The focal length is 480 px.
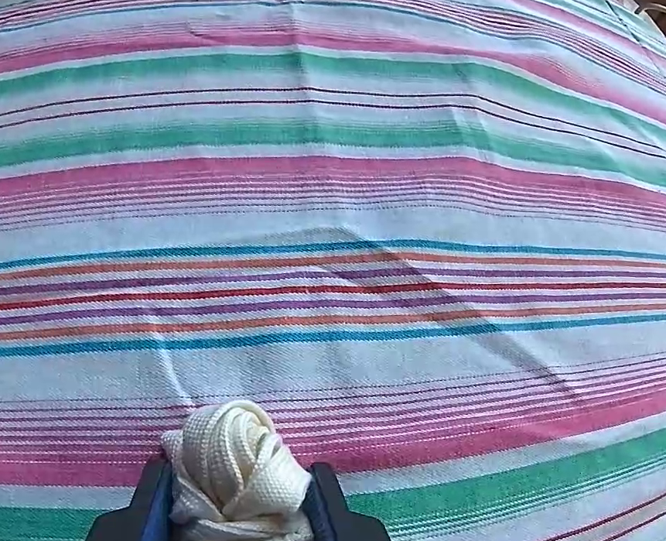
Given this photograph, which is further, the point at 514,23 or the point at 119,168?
the point at 514,23

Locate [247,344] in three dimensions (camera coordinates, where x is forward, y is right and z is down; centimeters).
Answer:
(13.3, -2.4, 2.1)

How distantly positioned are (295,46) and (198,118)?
66 mm

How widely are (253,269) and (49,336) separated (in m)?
0.065

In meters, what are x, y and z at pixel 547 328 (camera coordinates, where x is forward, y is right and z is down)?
(0.159, 0.078, 0.018)

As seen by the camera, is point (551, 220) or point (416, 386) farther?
point (551, 220)

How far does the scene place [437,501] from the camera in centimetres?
12.2

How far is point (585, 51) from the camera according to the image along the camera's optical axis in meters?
0.278

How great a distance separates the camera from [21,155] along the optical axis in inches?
5.86

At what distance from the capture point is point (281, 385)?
12.9cm

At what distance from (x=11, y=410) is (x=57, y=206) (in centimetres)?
7.1

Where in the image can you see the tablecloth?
(240, 196)

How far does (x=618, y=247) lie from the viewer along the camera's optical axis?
0.627 feet

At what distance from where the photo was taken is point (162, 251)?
14.2cm

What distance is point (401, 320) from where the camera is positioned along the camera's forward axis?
14.7 centimetres

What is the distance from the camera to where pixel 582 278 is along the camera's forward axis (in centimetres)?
17.6

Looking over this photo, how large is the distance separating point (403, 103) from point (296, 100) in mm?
46
